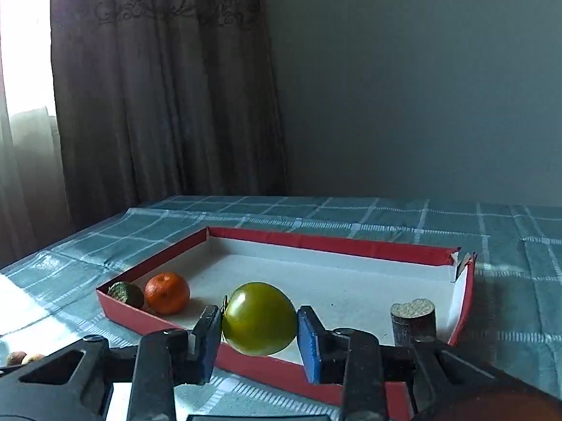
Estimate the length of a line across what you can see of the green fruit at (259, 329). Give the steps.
Actual size ≈ 2.8 cm
Edges: (259, 282), (259, 355)
Size in the image = 355 - 282 = 73 px
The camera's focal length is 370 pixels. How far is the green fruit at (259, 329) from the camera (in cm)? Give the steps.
Depth = focal length * actual size / size in the image = 370 * 2.8 / 73 = 14.2 cm
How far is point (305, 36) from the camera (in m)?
1.195
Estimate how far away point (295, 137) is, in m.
1.378
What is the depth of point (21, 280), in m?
0.460
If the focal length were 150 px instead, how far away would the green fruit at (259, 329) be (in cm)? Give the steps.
Depth = focal length * actual size / size in the image = 150 * 2.8 / 73 = 5.8 cm
